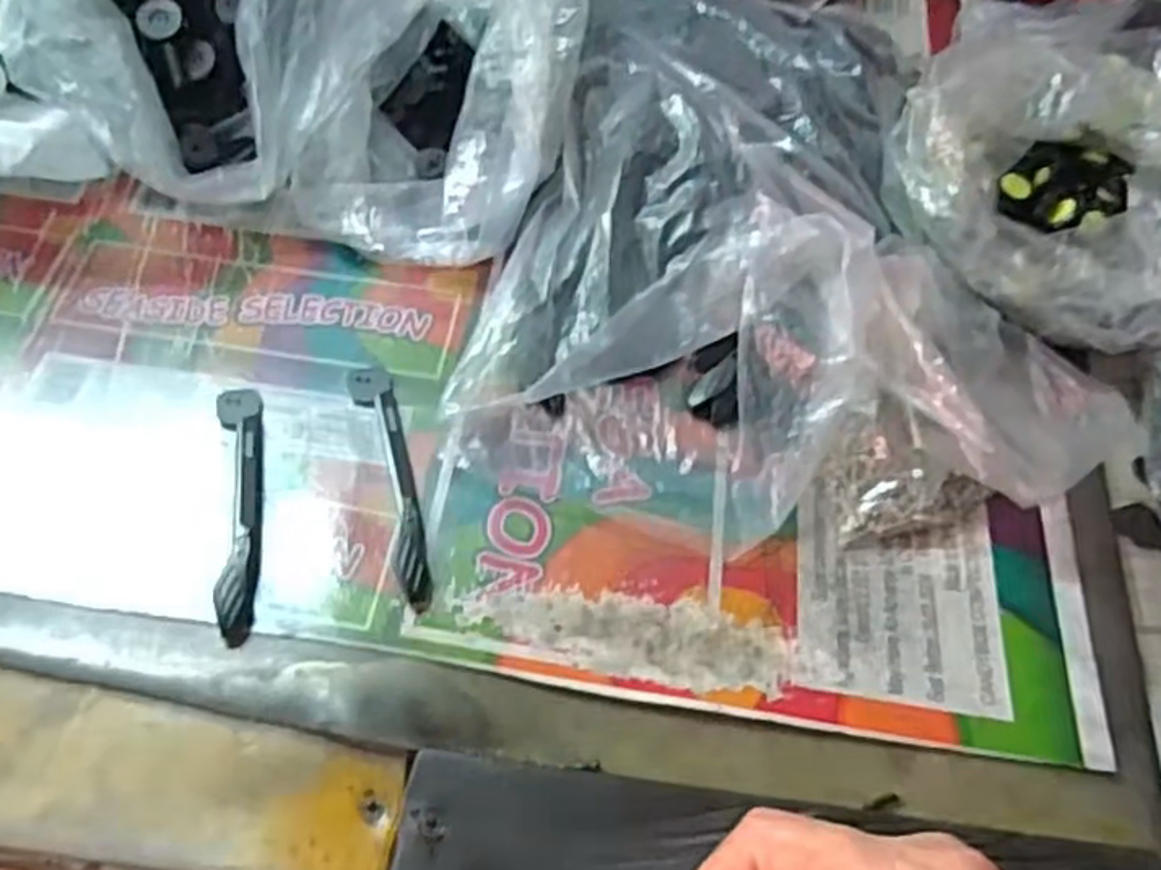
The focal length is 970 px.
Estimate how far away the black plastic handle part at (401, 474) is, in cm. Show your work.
Endpoints: (366, 369), (425, 611)
Actual span ≈ 9.4 cm
Apparent span = √((425 - 366)² + (611 - 369)²) = 249 px
Distance from the camera = focal length · actual span / apparent span = 970 · 9.4 / 249 = 36.6 cm
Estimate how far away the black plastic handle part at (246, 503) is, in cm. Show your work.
Endpoints: (240, 389), (238, 648)
Actual span ≈ 9.5 cm
Apparent span = √((240 - 238)² + (648 - 389)²) = 259 px
Distance from the camera = focal length · actual span / apparent span = 970 · 9.5 / 259 = 35.6 cm
